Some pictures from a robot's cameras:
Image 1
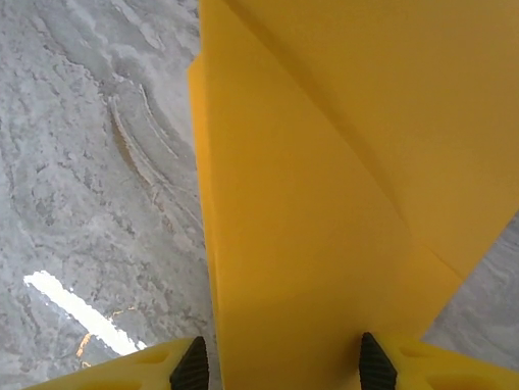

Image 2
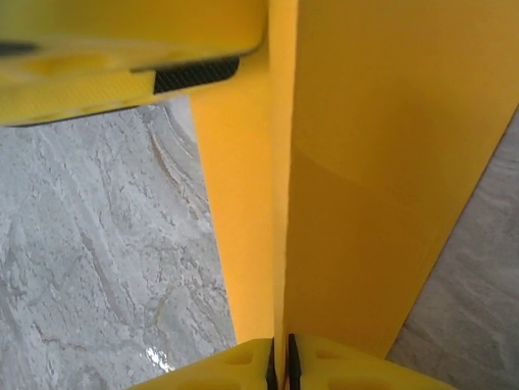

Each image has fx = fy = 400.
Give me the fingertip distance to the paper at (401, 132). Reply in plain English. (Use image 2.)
Something like 5.8 centimetres.
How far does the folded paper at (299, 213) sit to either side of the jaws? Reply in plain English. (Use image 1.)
0.4 centimetres to the right.
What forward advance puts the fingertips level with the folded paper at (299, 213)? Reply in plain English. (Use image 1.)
Close to 2.3 centimetres.
